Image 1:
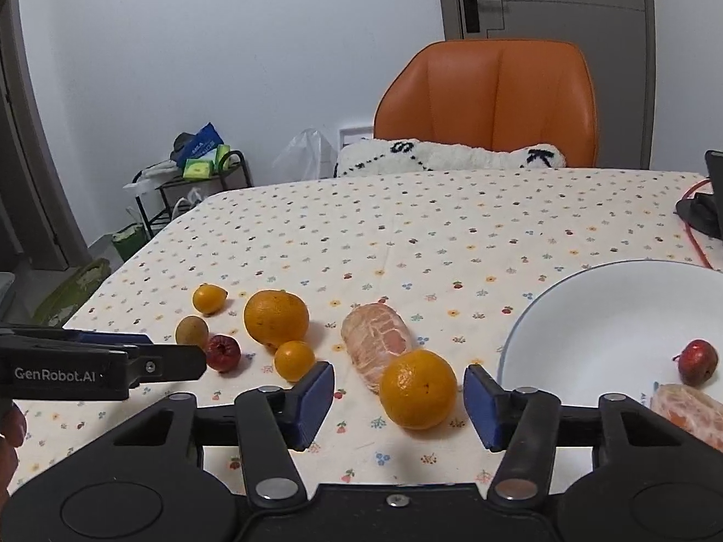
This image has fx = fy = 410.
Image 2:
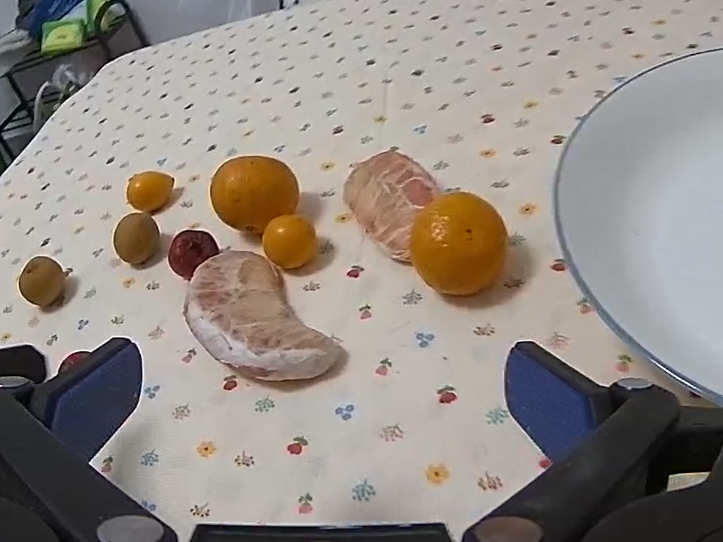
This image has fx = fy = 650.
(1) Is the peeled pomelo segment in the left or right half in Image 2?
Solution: left
